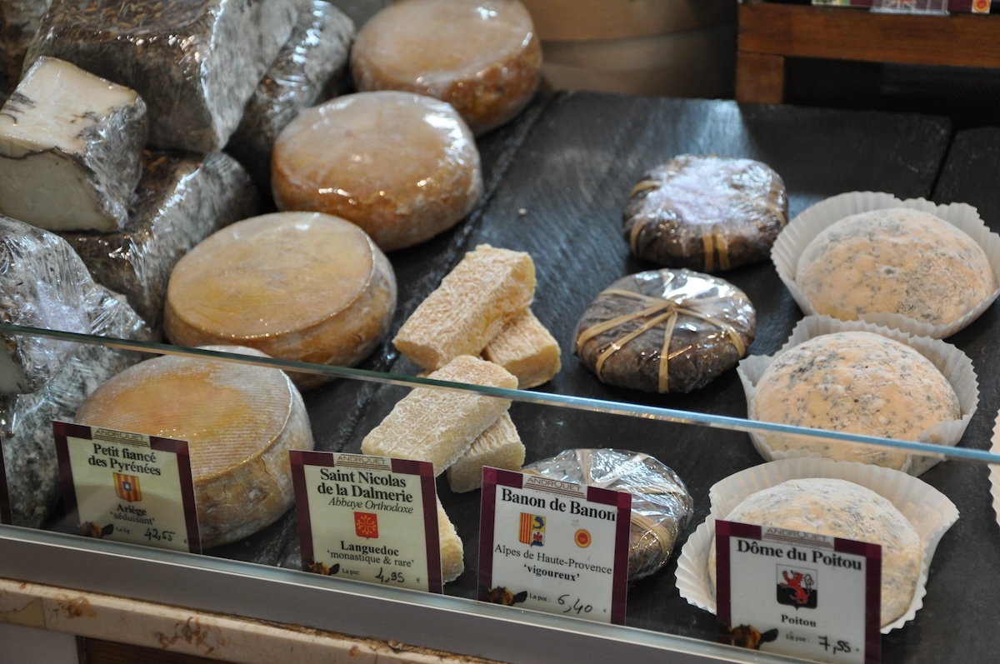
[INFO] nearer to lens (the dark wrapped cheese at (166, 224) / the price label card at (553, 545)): The price label card.
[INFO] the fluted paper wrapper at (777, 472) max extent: 4in.
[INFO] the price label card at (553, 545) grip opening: 3in.
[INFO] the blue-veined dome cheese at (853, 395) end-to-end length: 4in.
